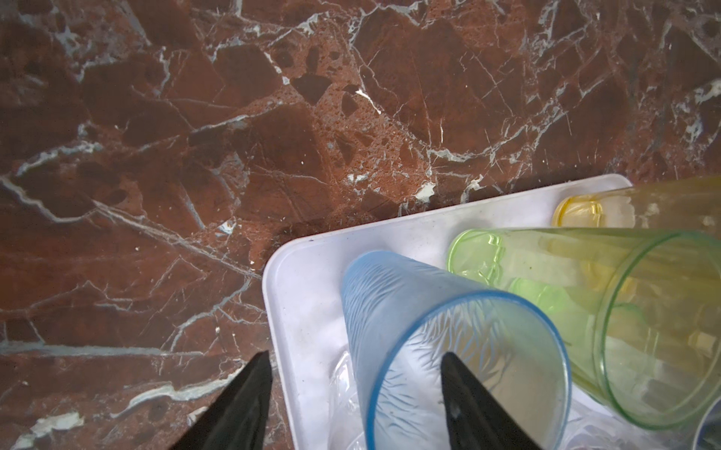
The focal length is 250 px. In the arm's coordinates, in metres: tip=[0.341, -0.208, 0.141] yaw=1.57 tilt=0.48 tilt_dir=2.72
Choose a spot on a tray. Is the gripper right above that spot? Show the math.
Tray: pixel (306, 266)
Spot straight below the gripper: (328, 281)
Gap right in the picture ≈ -0.018 m
Gap up in the picture ≈ 0.014 m
Picture right, in the arm's axes = (cos(yaw), sin(yaw)) = (cos(1.57), sin(1.57)) = (0.001, 1.000)
Picture up, in the arm's axes = (-sin(yaw), cos(yaw)) = (-1.000, 0.001)
Move = gap right * picture right + gap up * picture up = -0.018 * (0.001, 1.000) + 0.014 * (-1.000, 0.001) = (-0.014, -0.018) m
Target = tip + move = (0.341, -0.208) + (-0.014, -0.018) = (0.327, -0.226) m
Length of the move = sqrt((-0.014)^2 + (-0.018)^2) = 0.023 m
Lined up (within 0.02 m)? 0.023 >= 0.02, so no
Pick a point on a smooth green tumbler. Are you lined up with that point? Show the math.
Smooth green tumbler: pixel (597, 299)
Spot straight below the gripper: (328, 281)
Gap right in the picture ≈ 0.101 m
Gap up in the picture ≈ 0.020 m (measured in the arm's xy plane; from this camera angle, the point appears below the landing spot)
Picture right, in the arm's axes = (cos(yaw), sin(yaw)) = (cos(1.57), sin(1.57)) = (0.001, 1.000)
Picture up, in the arm's axes = (-sin(yaw), cos(yaw)) = (-1.000, 0.001)
Move = gap right * picture right + gap up * picture up = 0.101 * (0.001, 1.000) + 0.020 * (-1.000, 0.001) = (-0.020, 0.101) m
Target = tip + move = (0.341, -0.208) + (-0.020, 0.101) = (0.321, -0.107) m
Length of the move = sqrt((-0.020)^2 + 0.101^2) = 0.103 m
Lined up (within 0.02 m)? 0.103 >= 0.02, so no
